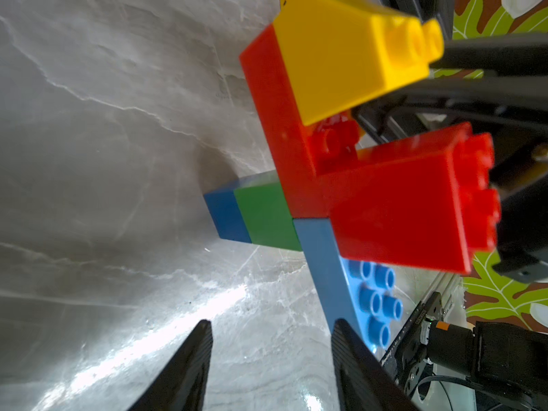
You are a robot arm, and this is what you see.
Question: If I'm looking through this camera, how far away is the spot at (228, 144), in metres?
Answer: The depth is 0.168 m.

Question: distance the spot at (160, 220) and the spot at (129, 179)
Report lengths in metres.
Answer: I'd say 0.027 m.

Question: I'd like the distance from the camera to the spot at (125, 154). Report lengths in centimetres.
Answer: I'd estimate 12.6 cm.

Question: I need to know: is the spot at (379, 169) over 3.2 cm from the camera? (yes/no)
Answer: Yes.

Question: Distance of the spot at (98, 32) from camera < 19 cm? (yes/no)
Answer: Yes.

